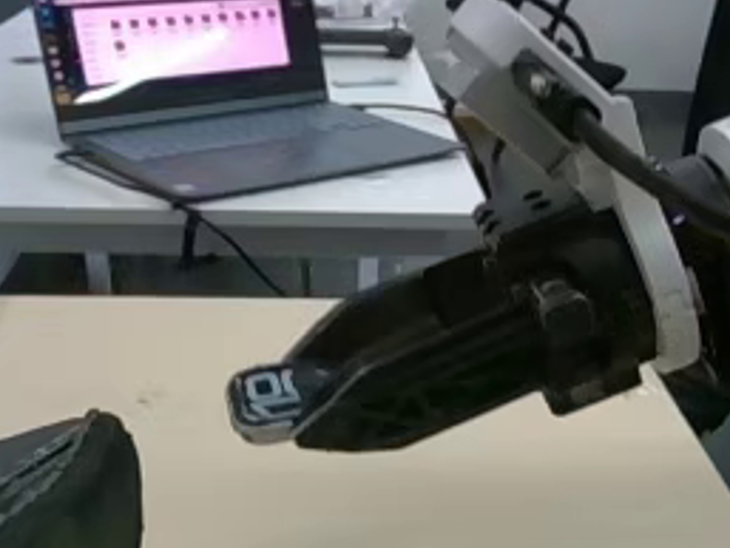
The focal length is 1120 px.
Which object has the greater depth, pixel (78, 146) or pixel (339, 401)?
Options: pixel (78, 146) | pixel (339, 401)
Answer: pixel (78, 146)
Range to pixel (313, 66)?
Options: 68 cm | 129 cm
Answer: 129 cm
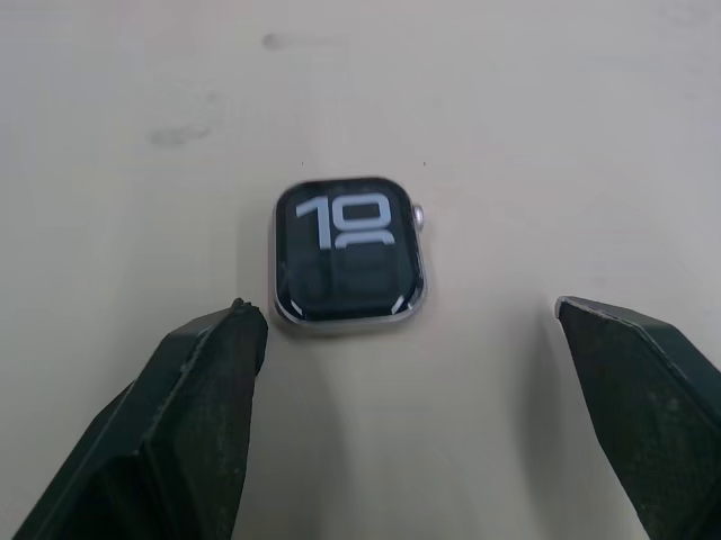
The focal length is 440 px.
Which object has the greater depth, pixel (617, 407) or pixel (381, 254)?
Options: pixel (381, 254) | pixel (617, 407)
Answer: pixel (381, 254)
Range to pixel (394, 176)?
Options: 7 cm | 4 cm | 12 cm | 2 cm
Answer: 12 cm
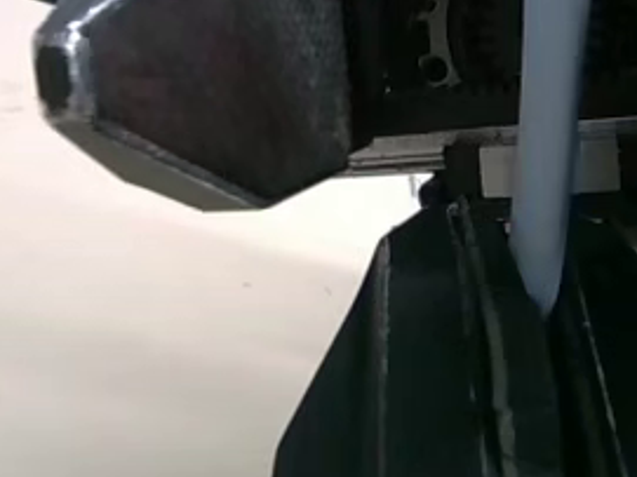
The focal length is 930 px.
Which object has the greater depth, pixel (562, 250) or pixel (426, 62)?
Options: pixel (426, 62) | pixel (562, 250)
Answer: pixel (426, 62)
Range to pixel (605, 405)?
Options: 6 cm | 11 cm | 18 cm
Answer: 6 cm
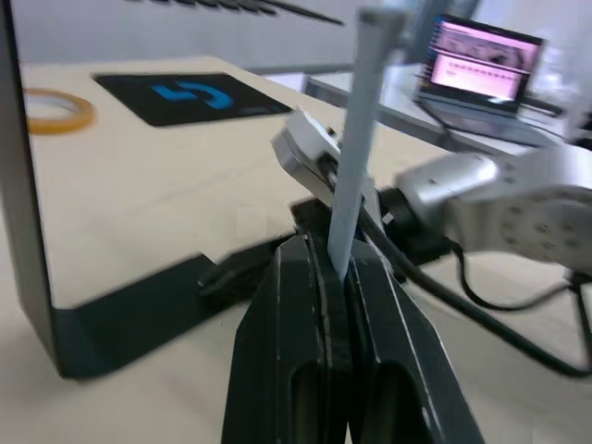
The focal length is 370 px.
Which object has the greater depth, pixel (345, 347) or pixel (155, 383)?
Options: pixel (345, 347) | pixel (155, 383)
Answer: pixel (155, 383)
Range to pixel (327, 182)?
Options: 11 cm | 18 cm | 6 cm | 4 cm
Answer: 18 cm
